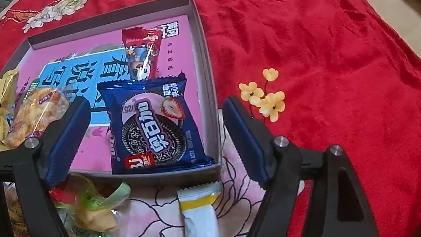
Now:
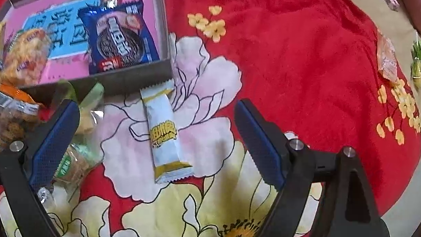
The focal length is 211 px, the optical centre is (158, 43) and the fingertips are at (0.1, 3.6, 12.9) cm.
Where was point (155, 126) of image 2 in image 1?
out of view
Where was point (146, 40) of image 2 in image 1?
[189, 133]
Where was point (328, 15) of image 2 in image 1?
[390, 69]
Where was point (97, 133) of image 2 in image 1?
[120, 232]
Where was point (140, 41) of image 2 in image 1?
[181, 134]
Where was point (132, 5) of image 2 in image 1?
[170, 83]
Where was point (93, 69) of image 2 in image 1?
[116, 165]
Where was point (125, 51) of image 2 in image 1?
[161, 146]
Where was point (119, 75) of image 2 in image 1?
[151, 179]
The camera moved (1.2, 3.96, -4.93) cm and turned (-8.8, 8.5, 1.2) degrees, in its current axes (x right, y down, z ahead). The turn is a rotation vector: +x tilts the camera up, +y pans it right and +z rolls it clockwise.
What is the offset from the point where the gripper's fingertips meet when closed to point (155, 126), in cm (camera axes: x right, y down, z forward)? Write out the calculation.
In image 1: out of view, so can't triangulate
Depth by eye ≈ 14.5 cm
Right of the camera ≈ -0.2 cm
Down from the camera ≈ 6.1 cm
From the fingertips = (right, down, depth) − fingertips = (-0.2, 6.1, 14.5) − (0.1, 3.6, 12.9) = (-0.3, 2.5, 1.6) cm
Between the fingers? no
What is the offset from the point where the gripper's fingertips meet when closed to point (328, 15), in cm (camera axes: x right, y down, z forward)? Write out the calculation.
In image 1: (390, 69)
Lens distortion: too large to triangulate
Depth by eye ≈ 20.3 cm
Right of the camera ≈ 21.9 cm
Down from the camera ≈ -3.6 cm
From the fingertips = (right, down, depth) − fingertips = (21.9, -3.6, 20.3) − (0.1, 3.6, 12.9) = (21.8, -7.2, 7.4) cm
Between the fingers? no
